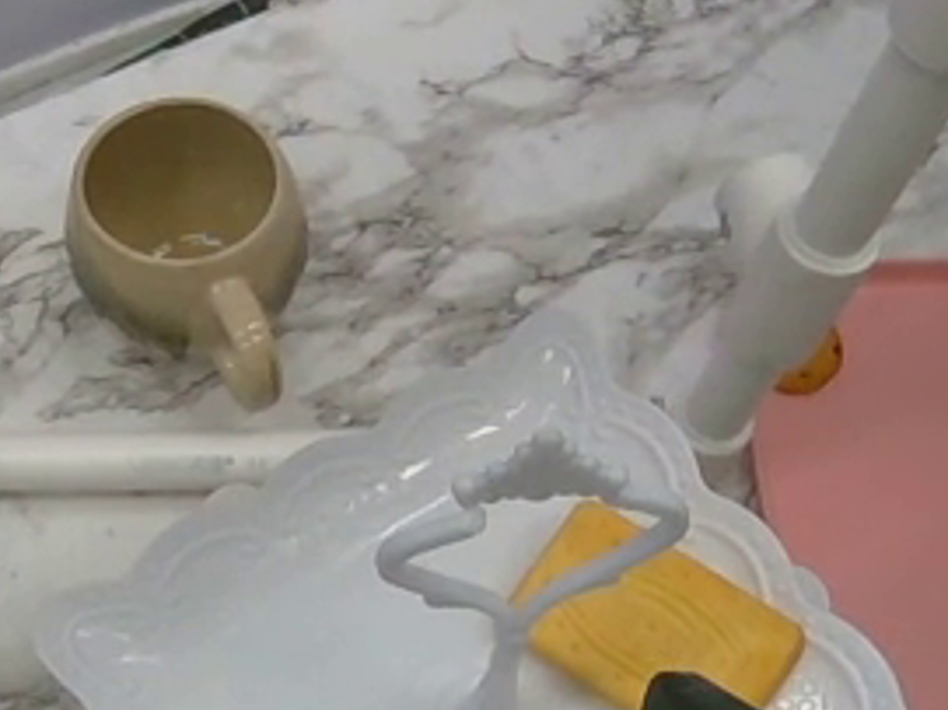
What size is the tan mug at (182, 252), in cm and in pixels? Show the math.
True size ≈ 10.3 cm
Opposite edges: (164, 343), (213, 103)
Apparent size = √((213 - 164)² + (343 - 103)²) = 245 px
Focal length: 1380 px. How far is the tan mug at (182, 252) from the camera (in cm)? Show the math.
Depth = focal length · true size / apparent size = 1380 · 10.3 / 245 = 58.0 cm
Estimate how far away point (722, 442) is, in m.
0.55
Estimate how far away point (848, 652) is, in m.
0.29
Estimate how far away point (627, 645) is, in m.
0.29
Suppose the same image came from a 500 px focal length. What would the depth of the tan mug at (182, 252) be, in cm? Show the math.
Depth = focal length · true size / apparent size = 500 · 10.3 / 245 = 21.0 cm
